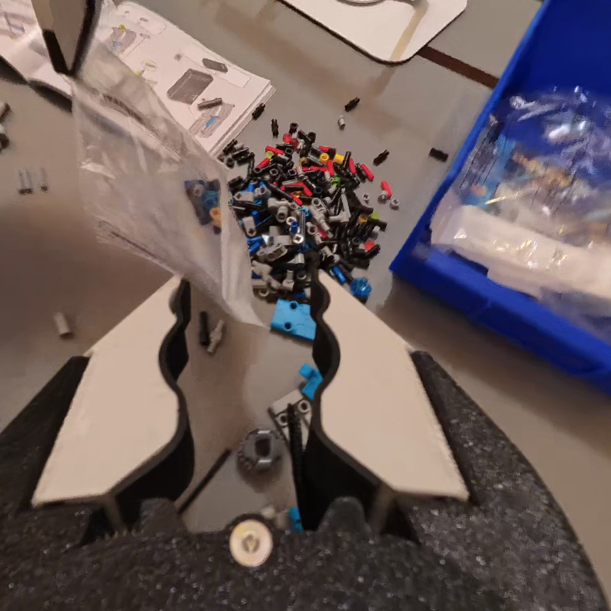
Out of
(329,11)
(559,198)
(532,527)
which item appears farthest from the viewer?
(329,11)

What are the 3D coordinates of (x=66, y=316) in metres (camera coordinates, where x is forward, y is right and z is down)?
(0.232, -0.169, 0.007)

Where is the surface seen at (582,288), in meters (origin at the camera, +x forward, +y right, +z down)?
(0.251, 0.166, -0.011)

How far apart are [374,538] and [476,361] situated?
0.257 meters

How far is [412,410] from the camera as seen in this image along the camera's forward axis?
0.080 meters

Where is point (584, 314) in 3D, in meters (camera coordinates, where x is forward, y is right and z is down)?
(0.283, 0.189, 0.006)

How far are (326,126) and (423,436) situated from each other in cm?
33.0

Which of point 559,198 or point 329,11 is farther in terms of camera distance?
point 329,11

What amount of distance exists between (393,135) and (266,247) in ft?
0.584

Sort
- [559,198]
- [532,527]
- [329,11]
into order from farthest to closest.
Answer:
[329,11] > [559,198] > [532,527]

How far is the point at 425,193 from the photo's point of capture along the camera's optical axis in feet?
1.100

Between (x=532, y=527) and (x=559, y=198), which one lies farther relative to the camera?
(x=559, y=198)

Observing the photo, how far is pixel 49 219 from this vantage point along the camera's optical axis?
255 mm

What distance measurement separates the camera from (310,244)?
0.929ft

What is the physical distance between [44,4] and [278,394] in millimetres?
224

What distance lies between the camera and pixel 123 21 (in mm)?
324

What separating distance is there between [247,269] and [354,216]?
0.152 metres

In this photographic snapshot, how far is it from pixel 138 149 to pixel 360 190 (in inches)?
8.94

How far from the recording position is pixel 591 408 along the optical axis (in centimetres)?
28.9

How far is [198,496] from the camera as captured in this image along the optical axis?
0.211 m

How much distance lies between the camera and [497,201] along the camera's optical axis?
303 mm

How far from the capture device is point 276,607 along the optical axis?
1.76 inches
